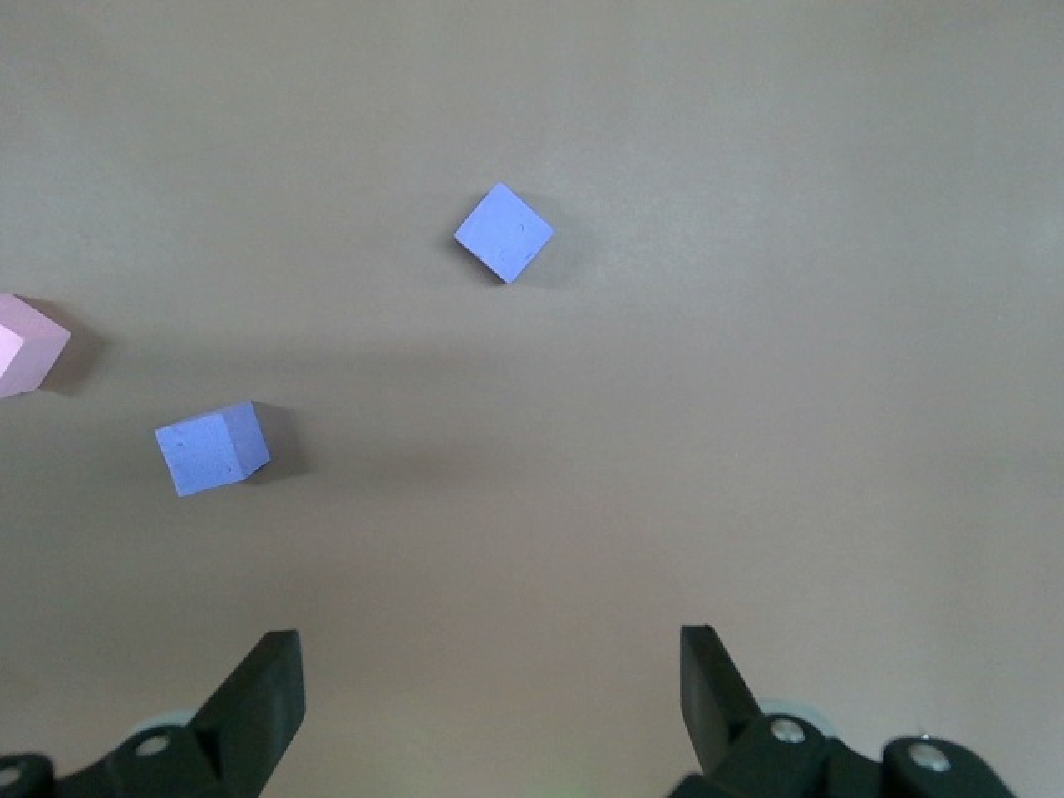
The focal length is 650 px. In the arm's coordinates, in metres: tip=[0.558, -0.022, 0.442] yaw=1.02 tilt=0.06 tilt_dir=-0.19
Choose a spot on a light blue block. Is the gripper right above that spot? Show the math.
Light blue block: pixel (504, 231)
Going straight down, the gripper lands at: (509, 382)
Gap right in the image ≈ -0.001 m
Gap up in the image ≈ 0.133 m
Image right, in the arm's axes = (cos(yaw), sin(yaw)) = (cos(1.02), sin(1.02)) = (0.523, 0.852)
Image up, in the arm's axes = (-sin(yaw), cos(yaw)) = (-0.852, 0.523)
Move = gap right * image right + gap up * image up = -0.001 * (0.523, 0.852) + 0.133 * (-0.852, 0.523) = (-0.114, 0.069) m
New position = tip + move = (0.558, -0.022) + (-0.114, 0.069) = (0.444, 0.047) m
Distance to move = sqrt((-0.114)^2 + 0.069^2) = 0.133 m
Lined up (within 0.02 m)? 0.133 >= 0.02, so no
